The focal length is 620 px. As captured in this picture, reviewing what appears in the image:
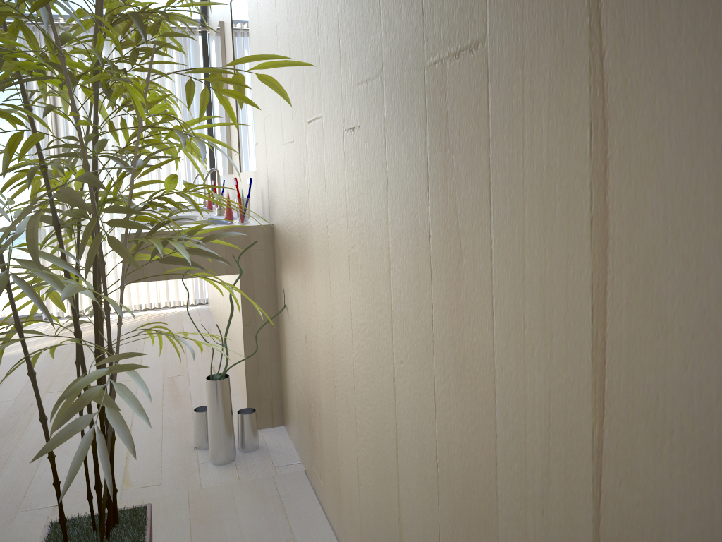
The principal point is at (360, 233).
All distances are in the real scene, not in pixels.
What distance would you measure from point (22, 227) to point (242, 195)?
147 cm

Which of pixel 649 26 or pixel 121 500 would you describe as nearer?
pixel 649 26

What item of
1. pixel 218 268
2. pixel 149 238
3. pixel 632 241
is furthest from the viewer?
pixel 218 268

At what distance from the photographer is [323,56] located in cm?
145

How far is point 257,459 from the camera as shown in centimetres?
211

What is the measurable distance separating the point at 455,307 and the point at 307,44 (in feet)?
3.23

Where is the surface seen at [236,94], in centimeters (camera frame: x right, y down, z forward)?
(-22, -24, 110)

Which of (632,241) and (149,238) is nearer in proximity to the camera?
(632,241)

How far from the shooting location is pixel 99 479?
1195 millimetres

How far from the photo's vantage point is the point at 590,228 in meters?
0.57

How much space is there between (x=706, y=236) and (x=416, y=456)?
2.34 feet

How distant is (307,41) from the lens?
1598 mm

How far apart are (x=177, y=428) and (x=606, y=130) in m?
2.24

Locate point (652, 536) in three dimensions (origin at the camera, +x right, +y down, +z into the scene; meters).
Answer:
(0.24, 0.25, 0.52)

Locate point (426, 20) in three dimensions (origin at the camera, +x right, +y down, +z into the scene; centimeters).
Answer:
(9, -30, 88)

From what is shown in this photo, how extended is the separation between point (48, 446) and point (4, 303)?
1466cm

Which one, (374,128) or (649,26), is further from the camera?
(374,128)

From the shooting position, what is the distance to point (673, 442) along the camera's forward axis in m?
0.49

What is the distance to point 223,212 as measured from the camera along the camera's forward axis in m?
2.80

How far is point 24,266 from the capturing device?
92 cm

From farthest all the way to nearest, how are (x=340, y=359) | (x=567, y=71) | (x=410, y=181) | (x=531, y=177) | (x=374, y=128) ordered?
(x=340, y=359)
(x=374, y=128)
(x=410, y=181)
(x=531, y=177)
(x=567, y=71)

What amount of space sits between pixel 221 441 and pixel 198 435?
17 centimetres

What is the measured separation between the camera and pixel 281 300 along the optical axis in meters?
2.25
